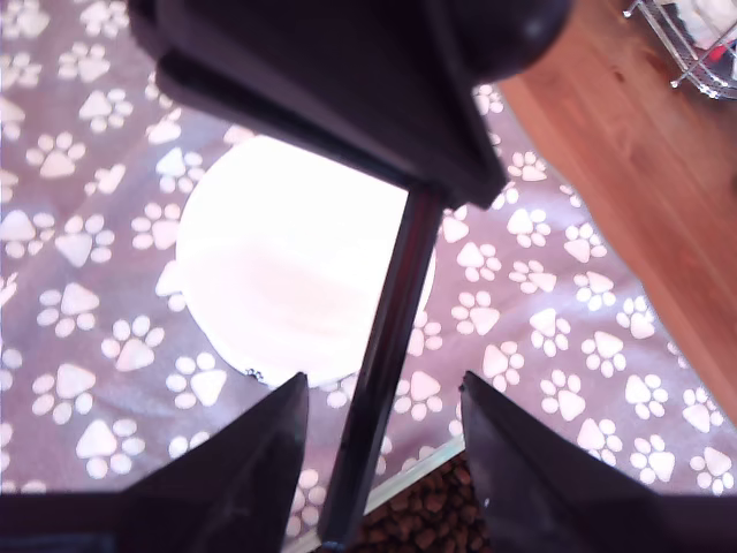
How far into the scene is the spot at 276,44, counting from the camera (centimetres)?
8.5 cm
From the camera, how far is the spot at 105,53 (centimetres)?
36.1 cm
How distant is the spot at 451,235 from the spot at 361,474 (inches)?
10.5 in
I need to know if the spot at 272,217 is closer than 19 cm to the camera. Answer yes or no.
no
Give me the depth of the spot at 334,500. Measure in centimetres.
12.3 cm
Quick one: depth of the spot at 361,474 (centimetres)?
12.1 cm
